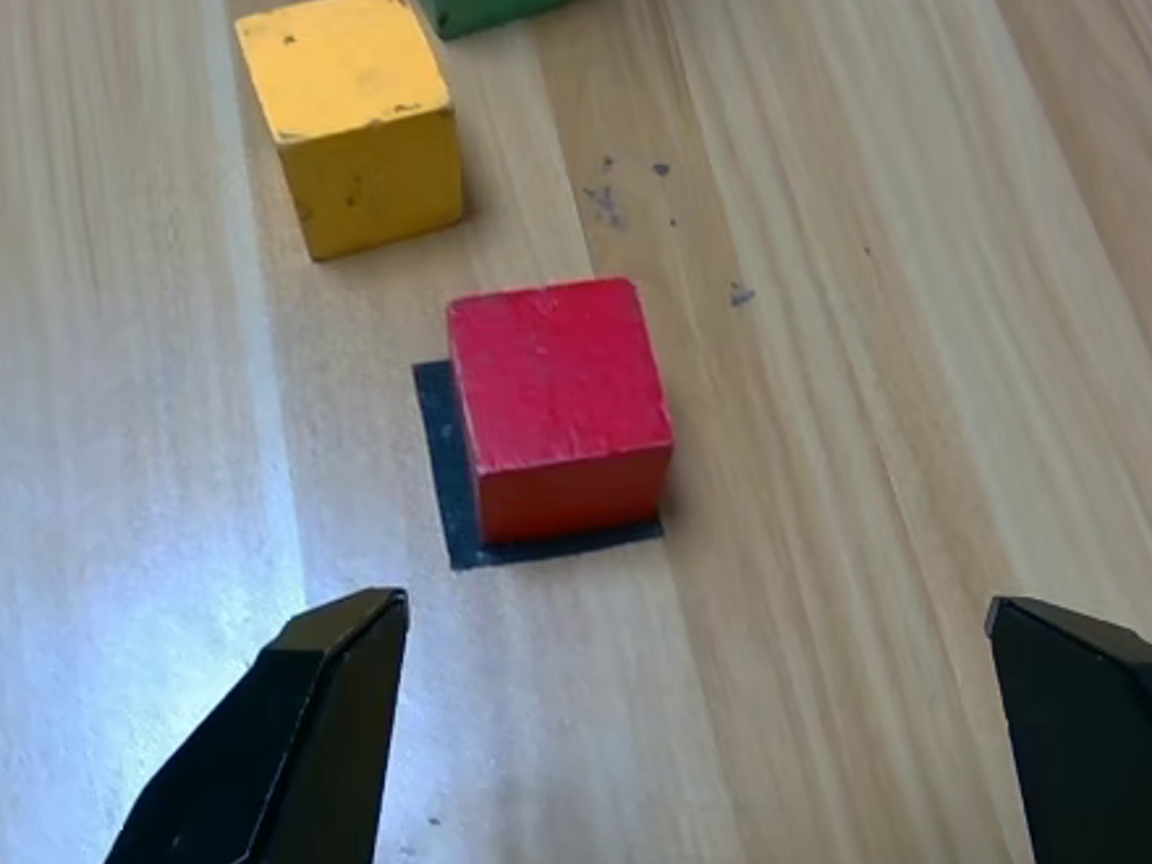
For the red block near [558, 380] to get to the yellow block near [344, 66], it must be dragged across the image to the left.
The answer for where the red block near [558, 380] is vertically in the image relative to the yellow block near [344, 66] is down.
